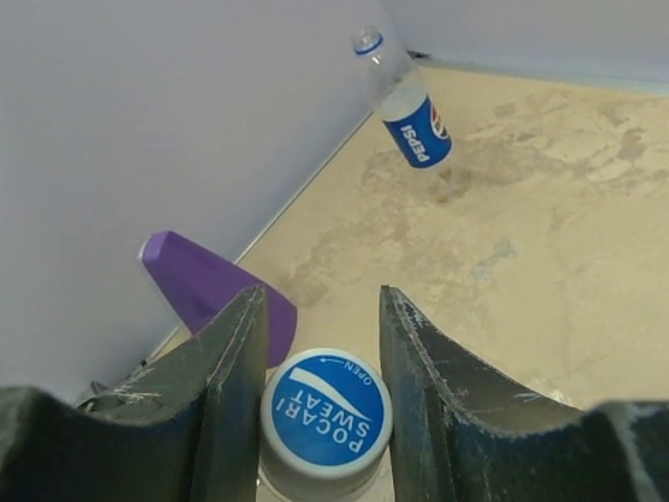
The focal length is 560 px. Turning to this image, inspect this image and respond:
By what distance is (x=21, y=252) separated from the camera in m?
0.70

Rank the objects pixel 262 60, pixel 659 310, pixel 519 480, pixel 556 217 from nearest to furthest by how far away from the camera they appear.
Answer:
pixel 519 480
pixel 659 310
pixel 556 217
pixel 262 60

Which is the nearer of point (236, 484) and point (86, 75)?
point (236, 484)

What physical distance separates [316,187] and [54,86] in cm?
37.2

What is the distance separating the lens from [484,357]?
0.53 meters

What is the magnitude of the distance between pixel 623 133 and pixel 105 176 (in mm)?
632

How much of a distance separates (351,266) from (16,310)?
0.44m

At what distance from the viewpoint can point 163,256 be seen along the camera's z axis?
561mm

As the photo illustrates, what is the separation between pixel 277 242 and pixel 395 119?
0.29m

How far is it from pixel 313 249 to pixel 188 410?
2.242 ft

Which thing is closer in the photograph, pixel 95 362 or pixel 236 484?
pixel 236 484

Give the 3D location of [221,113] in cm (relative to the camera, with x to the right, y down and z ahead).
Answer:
(-16.3, -19.7, 79.3)

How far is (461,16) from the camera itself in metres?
0.79

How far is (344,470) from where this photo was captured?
11.8 centimetres

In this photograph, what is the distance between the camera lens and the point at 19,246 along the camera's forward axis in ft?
2.27

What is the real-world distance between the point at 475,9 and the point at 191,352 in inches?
30.68

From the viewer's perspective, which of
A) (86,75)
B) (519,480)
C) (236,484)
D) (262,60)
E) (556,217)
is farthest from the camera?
(262,60)

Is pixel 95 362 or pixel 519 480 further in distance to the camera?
pixel 95 362

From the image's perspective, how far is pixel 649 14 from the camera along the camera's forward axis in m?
0.58

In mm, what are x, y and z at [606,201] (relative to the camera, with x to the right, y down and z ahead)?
(276, -50, 564)

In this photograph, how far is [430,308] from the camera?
1.960 ft

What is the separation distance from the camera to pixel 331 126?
0.92 m

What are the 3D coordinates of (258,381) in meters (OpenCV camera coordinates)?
(-0.018, 0.031, 0.132)
